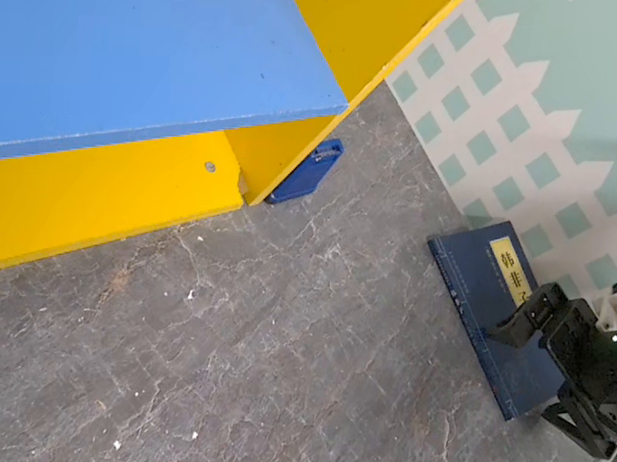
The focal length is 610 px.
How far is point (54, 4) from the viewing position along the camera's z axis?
312 millimetres

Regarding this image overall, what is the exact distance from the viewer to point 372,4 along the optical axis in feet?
1.302

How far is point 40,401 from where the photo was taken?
0.362 metres

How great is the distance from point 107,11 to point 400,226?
381 millimetres

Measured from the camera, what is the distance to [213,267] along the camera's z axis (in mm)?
475

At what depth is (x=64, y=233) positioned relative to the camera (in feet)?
1.334

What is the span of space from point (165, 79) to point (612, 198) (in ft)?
1.622

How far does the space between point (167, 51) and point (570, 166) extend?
18.74 inches

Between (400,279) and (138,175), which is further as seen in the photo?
(400,279)

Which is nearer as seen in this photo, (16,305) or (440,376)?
(16,305)

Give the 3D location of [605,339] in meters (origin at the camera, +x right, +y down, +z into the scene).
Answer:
(0.252, 0.086, 0.528)

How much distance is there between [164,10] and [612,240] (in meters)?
0.510

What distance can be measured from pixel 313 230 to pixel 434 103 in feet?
0.947

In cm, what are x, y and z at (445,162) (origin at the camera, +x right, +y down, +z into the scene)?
(17.1, -8.1, 76.0)

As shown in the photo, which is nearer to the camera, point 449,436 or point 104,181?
point 104,181

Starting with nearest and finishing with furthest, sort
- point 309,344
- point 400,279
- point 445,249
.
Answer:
point 309,344 → point 400,279 → point 445,249

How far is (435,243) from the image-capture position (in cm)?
64.1

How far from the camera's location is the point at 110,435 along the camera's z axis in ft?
1.239

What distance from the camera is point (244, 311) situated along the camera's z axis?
0.474m

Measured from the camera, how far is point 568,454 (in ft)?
2.076

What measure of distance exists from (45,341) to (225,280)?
0.143 meters

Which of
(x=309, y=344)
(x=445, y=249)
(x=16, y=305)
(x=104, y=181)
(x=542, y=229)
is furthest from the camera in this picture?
(x=542, y=229)

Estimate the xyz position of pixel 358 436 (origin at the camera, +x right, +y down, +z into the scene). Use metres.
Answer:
(0.039, 0.150, 0.487)
